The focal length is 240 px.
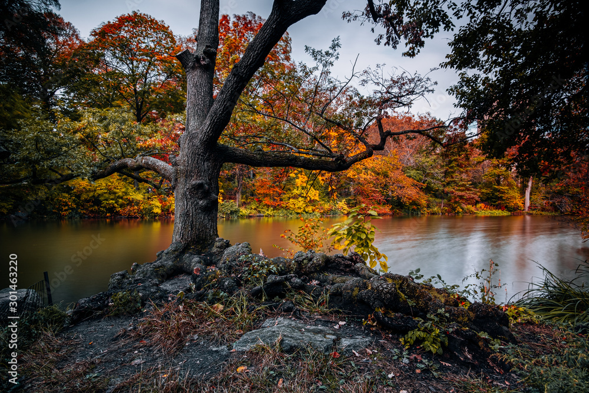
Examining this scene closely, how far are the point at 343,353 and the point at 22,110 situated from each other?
8679 mm

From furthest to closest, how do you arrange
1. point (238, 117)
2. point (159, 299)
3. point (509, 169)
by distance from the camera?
point (238, 117)
point (509, 169)
point (159, 299)

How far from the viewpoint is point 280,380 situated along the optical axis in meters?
1.40

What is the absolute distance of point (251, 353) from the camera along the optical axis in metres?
1.65

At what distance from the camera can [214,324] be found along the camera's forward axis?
6.70ft

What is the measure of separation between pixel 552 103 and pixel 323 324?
14.4 feet

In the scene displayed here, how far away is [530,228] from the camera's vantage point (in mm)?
12508

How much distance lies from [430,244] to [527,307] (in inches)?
253

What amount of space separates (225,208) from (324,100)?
11888 millimetres

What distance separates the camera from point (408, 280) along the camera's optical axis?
2186 millimetres

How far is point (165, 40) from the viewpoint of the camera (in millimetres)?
10102

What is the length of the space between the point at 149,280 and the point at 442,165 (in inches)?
816

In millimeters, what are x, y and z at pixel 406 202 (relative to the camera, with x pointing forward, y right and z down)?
(18531, 8746, 508)

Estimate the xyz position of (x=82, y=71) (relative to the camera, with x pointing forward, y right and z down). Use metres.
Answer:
(10.32, -9.24, -5.45)

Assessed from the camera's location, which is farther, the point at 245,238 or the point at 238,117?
the point at 245,238

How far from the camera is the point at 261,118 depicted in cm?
508

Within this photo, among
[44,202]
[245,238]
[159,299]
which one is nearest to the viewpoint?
[159,299]

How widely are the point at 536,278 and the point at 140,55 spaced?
16.3 meters

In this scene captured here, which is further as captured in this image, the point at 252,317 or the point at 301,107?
the point at 301,107

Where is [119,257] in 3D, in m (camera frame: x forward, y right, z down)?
(6.66, -4.94, 1.73)

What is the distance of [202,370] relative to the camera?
1.55 m

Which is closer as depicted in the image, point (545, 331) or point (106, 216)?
point (545, 331)

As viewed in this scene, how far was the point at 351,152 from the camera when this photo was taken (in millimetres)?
7242
